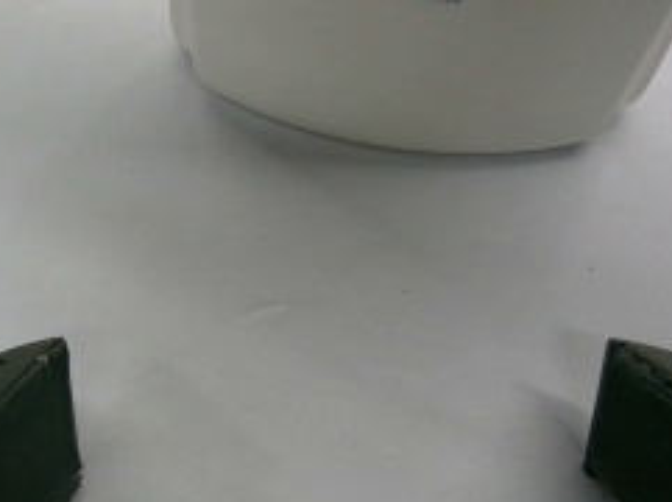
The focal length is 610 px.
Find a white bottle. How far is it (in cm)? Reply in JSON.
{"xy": [425, 76], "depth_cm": 11.0}
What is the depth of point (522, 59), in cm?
10.5
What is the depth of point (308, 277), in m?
0.116
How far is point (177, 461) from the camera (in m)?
0.100
